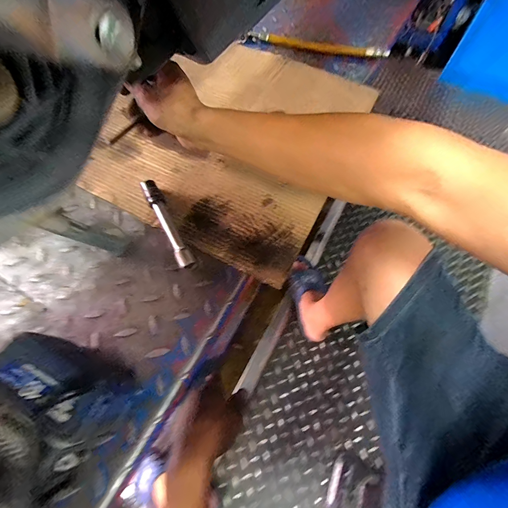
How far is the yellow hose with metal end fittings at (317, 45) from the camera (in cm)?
56.8
